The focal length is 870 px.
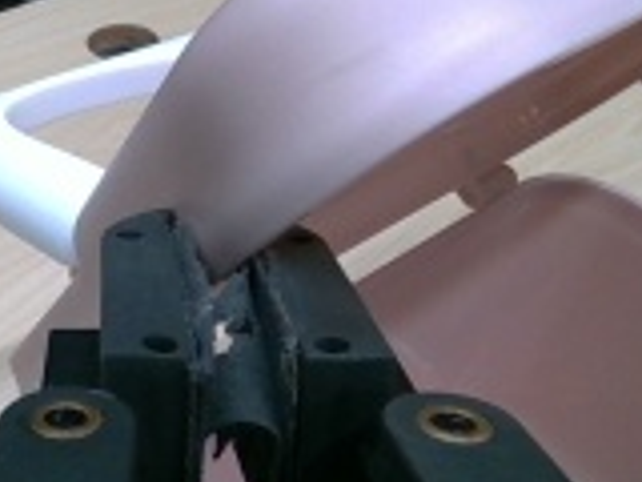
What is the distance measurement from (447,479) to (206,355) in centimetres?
2.6

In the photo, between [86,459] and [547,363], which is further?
[547,363]

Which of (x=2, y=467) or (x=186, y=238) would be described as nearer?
(x=2, y=467)

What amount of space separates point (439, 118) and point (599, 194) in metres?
0.23

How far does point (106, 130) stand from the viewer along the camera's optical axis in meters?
0.51

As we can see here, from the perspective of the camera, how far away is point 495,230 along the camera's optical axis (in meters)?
0.31

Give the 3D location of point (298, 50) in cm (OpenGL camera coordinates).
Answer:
(-0.3, 2.1, -9.9)

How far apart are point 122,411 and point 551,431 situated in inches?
12.75

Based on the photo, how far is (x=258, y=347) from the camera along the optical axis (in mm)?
91

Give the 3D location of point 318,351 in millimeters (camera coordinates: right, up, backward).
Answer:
(0, -10, -80)

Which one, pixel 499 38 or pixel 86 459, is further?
pixel 499 38

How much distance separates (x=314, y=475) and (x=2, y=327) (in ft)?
1.10

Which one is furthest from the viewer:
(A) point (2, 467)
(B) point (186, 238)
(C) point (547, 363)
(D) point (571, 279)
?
(C) point (547, 363)

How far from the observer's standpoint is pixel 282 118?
3.91 inches

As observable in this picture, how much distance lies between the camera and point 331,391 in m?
0.08

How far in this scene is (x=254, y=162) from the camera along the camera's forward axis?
10.0cm

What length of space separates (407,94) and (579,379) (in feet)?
0.89

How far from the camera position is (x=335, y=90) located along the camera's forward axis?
99 millimetres

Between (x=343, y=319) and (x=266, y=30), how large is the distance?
0.115 feet

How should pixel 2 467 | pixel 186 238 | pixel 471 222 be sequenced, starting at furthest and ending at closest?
pixel 471 222, pixel 186 238, pixel 2 467

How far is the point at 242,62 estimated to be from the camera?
0.328ft

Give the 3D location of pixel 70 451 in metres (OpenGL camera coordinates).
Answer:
(-0.019, -0.016, -0.065)

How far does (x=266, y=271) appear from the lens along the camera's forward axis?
97 millimetres
